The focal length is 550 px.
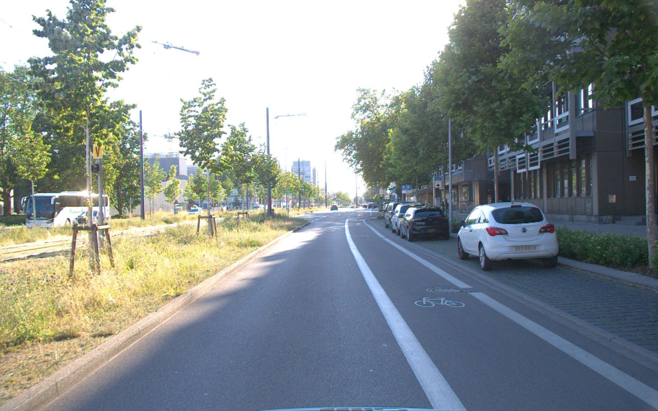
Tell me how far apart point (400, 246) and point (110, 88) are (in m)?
13.2

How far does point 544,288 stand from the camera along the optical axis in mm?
10184

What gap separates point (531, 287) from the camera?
10.3 metres

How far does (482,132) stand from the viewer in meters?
21.7

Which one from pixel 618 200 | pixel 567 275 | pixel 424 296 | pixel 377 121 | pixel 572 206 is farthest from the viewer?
pixel 377 121

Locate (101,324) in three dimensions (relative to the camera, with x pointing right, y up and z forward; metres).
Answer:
(-2.89, -1.45, 6.87)

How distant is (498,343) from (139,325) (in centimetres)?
437

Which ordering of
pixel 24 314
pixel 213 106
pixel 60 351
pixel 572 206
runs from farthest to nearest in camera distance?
1. pixel 572 206
2. pixel 213 106
3. pixel 24 314
4. pixel 60 351

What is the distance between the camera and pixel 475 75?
68.8 ft

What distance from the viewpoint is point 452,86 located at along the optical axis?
20973 mm

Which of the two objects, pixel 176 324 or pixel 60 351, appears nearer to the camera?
pixel 60 351

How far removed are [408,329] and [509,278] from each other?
202 inches

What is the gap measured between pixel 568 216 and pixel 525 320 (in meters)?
26.1

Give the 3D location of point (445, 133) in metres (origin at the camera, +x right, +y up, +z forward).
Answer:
(5.91, 3.47, 29.41)

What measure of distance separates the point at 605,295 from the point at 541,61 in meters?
4.99

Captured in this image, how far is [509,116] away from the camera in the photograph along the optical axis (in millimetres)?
20161

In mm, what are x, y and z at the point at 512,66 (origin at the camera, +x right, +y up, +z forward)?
(4089, 2950, 12674)

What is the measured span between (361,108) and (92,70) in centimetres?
6573

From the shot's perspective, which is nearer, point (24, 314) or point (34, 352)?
point (34, 352)

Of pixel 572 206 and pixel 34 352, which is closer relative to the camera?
pixel 34 352

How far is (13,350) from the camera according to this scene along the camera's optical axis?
5.75 metres

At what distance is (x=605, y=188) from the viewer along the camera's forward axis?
27.2m

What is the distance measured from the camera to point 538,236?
40.7 ft
